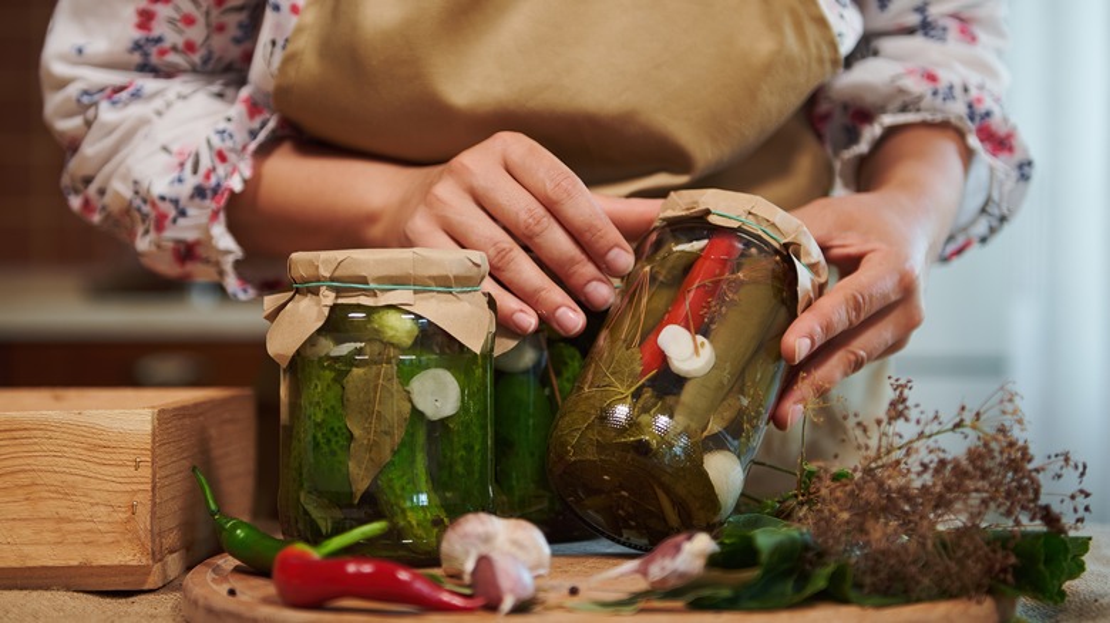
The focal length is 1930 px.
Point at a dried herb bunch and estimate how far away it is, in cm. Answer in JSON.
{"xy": [935, 499], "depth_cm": 81.3}
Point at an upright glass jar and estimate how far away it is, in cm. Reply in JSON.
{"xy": [685, 370], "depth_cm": 83.7}
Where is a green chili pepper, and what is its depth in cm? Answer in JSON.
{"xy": [268, 544], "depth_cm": 84.1}
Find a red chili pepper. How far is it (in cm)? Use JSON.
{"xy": [359, 582], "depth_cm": 76.1}
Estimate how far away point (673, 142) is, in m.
0.96
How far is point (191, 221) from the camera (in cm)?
103.6
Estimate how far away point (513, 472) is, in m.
0.92
